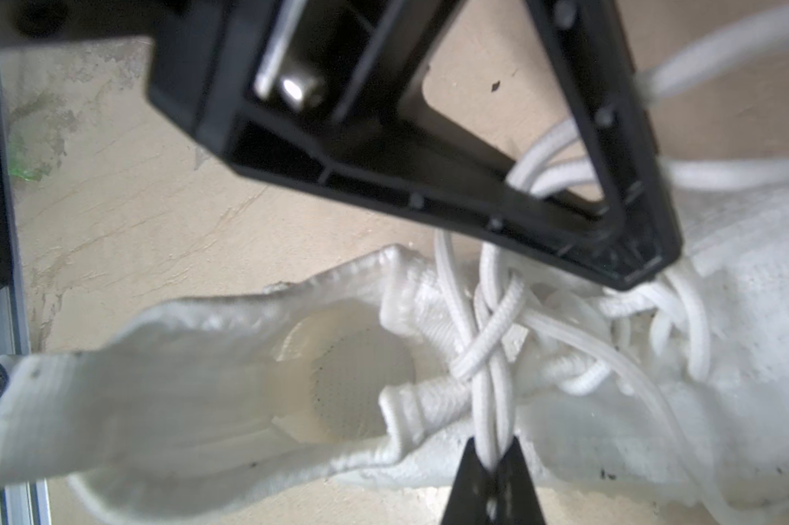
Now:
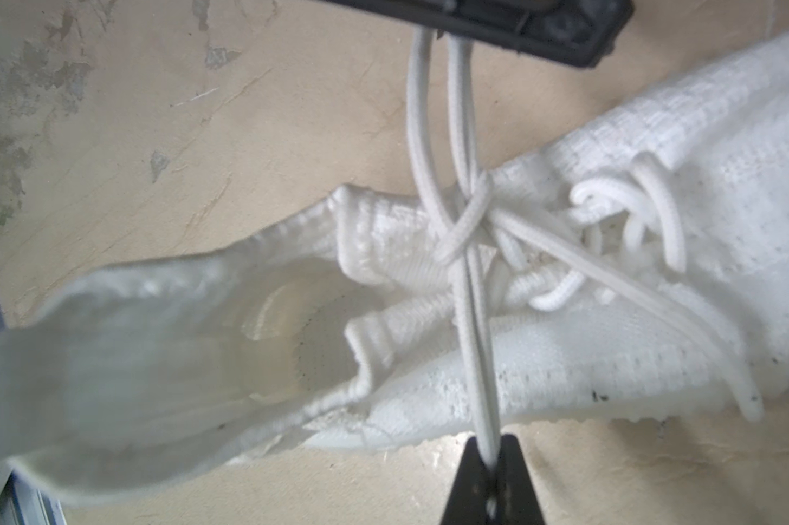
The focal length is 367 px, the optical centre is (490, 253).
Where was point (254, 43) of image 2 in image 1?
hidden
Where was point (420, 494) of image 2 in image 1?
out of view
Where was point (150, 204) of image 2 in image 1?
[188, 189]
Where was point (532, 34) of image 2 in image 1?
moved
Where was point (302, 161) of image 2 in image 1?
hidden
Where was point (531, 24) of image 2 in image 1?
moved
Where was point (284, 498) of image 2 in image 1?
[274, 504]
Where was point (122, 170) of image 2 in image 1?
[166, 151]
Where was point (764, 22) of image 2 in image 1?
out of view
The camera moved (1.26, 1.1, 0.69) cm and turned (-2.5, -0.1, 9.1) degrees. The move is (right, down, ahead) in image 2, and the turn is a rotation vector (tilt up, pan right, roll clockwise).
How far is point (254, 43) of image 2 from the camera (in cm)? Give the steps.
In image 1: hidden, so can't triangulate
Depth by eye ≈ 20.0 cm
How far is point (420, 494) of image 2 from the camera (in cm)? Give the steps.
In image 1: out of view, so can't triangulate
Depth by eye ≈ 15.1 cm
